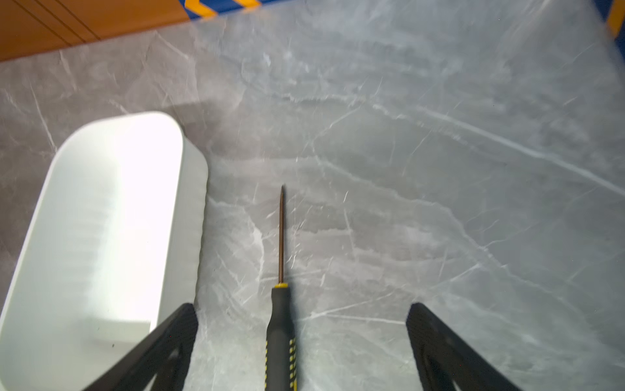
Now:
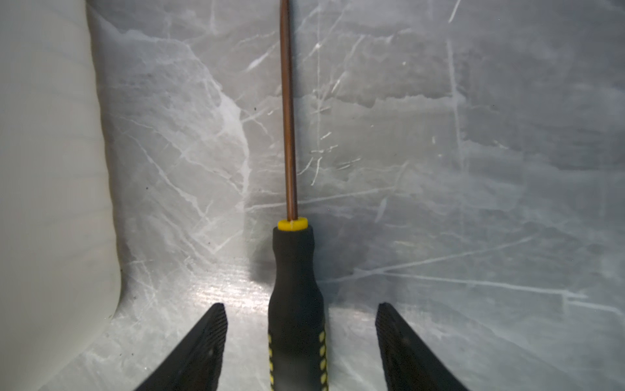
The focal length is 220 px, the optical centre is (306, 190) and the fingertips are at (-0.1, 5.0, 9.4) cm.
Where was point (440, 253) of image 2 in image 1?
[351, 303]
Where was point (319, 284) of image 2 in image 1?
[294, 322]
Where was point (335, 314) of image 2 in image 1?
[302, 341]
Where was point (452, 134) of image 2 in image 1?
[350, 245]
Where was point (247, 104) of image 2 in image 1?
[265, 231]
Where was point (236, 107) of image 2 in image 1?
[260, 233]
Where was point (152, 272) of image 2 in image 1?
[207, 318]
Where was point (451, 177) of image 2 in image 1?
[352, 264]
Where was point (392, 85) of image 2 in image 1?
[324, 224]
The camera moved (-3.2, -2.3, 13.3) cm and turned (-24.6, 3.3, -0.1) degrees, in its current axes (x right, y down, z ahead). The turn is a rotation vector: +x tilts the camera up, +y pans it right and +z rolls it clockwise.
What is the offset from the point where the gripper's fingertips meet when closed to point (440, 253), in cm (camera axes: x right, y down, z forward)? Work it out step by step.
Match in image 1: (351, 303)
Lens distortion: small
Without the rotation = (351, 303) rotated by (24.6, -3.3, 0.1) degrees = (334, 199)
Disparity in x = 334 - 440 = -106 px
Pixels from centre = 334 - 306 = 28 px
Depth = (focal length * move right - pixels from centre * move ahead) / disparity = (220 * (-3.2) - 28 * 13.3) / (-106) = (-704 - 372.4) / (-106) = -1076.4 / (-106) = 10.2 cm
Right of the camera = (x - centre x) * depth / focal length = (440 - 306) * 10.2 / 220 = 6.2 cm
Down from the camera = (y - centre y) * depth / focal length = (253 - 190) * 10.2 / 220 = 2.9 cm
Offset = (right, down, depth) - fingertips = (6.2, 2.9, 10.2) - (-0.1, 5.0, 9.4) = (6.3, -2.1, 0.8) cm
Would the fingertips close on that exact spot? no
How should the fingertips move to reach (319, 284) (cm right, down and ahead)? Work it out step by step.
Match in image 1: (294, 322)
Lens distortion: small, but non-square pixels can throw off triangulation
Depth by eye ~ 11.0 cm
Right of the camera ~ 0.7 cm
Down from the camera ~ 4.4 cm
Offset = (right, down, depth) - fingertips = (0.7, 4.4, 11.0) - (-0.1, 5.0, 9.4) = (0.8, -0.6, 1.6) cm
Would the fingertips close on that exact spot? no
